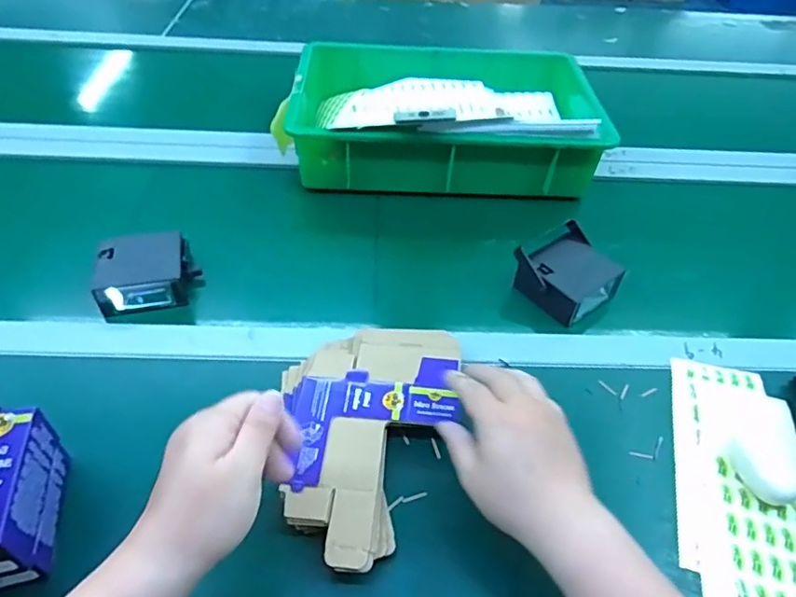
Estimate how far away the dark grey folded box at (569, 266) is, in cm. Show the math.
Opposite edges: (520, 245), (590, 313)
True size ≈ 10.7 cm
Size in pixels = √((590 − 520)² + (313 − 245)²) = 98 px
Focal length ≈ 560 px
Distance from the camera = focal length × true size ÷ size in pixels = 560 × 10.7 ÷ 98 = 61.1 cm
